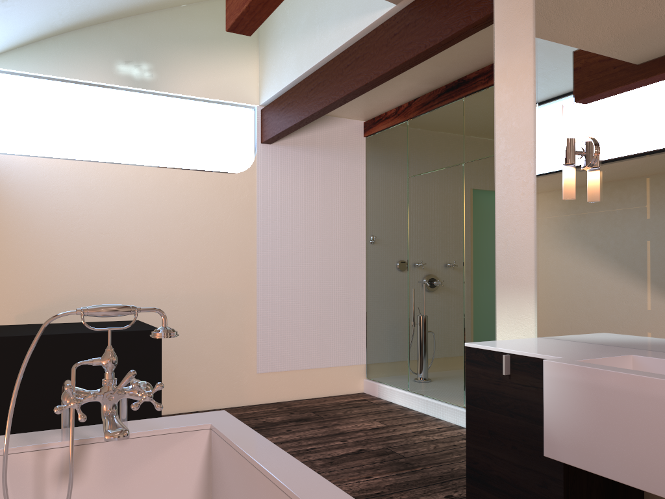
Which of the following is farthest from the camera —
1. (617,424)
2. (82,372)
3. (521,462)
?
(82,372)

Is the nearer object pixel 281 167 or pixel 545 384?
pixel 545 384

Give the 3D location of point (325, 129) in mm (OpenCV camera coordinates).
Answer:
(-61, -1282, 5167)

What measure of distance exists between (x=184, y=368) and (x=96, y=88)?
88.1 inches

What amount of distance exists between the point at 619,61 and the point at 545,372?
1081 millimetres

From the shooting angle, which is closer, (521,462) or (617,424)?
(617,424)

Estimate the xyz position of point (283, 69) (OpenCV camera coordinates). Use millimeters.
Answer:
(-378, -1568, 4439)

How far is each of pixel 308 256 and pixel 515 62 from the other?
117 inches

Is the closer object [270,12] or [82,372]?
[270,12]

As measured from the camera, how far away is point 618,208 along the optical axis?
6.18 ft

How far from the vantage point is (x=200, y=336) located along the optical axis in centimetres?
460

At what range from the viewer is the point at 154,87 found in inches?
177

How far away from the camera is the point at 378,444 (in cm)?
372

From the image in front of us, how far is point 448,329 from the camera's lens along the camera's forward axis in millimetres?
4281

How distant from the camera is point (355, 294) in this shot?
5265 mm

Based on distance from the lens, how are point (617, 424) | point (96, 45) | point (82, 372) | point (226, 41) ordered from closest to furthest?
point (617, 424)
point (82, 372)
point (96, 45)
point (226, 41)

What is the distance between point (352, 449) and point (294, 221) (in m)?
2.13

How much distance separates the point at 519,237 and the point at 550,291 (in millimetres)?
268

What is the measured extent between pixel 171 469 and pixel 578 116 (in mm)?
1770

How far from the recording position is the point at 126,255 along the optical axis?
434 cm

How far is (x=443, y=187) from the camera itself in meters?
4.34

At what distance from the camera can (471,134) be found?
13.4 ft

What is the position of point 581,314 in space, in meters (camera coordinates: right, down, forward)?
(0.87, 0.15, 2.01)
